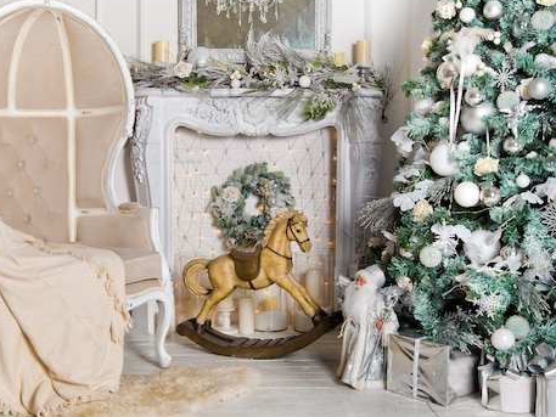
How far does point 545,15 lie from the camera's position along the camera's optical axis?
9.81ft

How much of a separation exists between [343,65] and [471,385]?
177 centimetres

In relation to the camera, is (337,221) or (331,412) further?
(337,221)

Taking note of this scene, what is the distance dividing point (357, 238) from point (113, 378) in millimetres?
1617

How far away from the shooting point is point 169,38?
418 cm

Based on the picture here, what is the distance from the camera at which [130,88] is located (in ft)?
12.1

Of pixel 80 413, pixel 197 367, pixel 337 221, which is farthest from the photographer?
pixel 337 221

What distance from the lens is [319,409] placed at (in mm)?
2979

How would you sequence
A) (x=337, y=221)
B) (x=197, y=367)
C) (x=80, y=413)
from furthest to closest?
1. (x=337, y=221)
2. (x=197, y=367)
3. (x=80, y=413)

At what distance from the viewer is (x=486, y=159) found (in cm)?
301

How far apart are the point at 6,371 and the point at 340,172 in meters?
1.99

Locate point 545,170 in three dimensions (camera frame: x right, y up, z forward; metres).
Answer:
(1.02, 0.14, 3.00)

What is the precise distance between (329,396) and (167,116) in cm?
170

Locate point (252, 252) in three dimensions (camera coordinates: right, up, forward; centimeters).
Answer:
(-12, -21, 383)

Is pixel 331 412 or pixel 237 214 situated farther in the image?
pixel 237 214

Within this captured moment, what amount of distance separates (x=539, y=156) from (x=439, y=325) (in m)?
0.76

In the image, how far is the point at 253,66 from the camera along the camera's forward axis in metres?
3.98

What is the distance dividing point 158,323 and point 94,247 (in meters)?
0.45

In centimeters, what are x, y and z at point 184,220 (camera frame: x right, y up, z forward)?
(-51, -7, 426)

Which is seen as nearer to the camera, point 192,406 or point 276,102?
point 192,406

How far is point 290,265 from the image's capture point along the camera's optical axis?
12.5ft

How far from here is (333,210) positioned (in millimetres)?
4294

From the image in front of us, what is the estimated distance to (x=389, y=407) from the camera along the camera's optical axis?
9.82 feet
